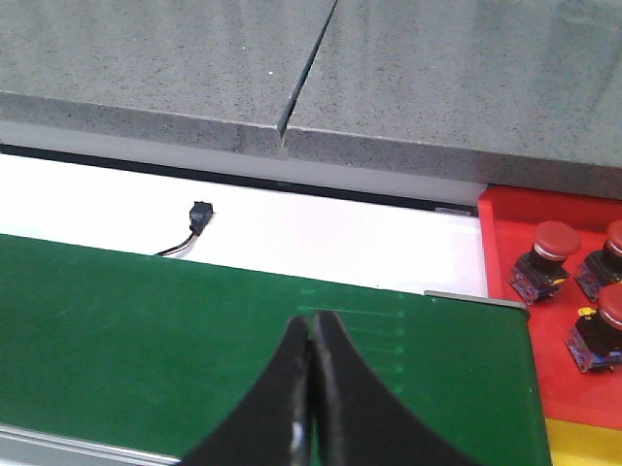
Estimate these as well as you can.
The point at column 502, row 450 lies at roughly 29.2 cm from the camera.
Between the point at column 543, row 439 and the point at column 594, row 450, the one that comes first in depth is the point at column 543, row 439.
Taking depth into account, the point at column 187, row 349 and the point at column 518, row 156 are 34.6 cm apart.
